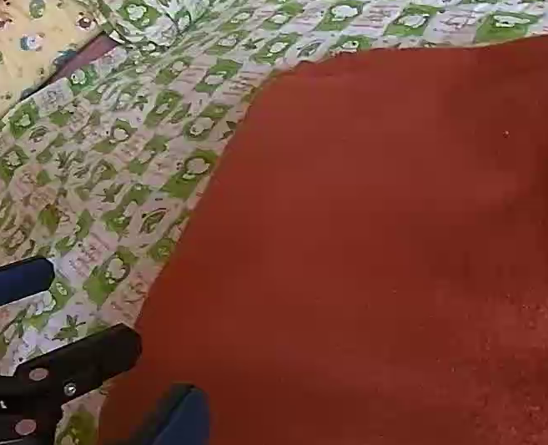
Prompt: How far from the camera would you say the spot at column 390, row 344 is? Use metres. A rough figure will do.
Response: Close to 0.17 m.

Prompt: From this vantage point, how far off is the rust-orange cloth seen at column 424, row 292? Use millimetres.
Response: The rust-orange cloth seen at column 424, row 292 sits about 170 mm away.

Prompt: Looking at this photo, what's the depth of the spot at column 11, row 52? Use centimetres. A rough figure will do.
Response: It's roughly 56 cm from the lens.

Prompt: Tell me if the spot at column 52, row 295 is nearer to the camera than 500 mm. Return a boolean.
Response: true

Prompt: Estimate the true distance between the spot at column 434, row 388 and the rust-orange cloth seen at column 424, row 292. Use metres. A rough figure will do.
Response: I'd say 0.04 m.

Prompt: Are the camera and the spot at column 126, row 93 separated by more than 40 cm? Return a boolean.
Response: true

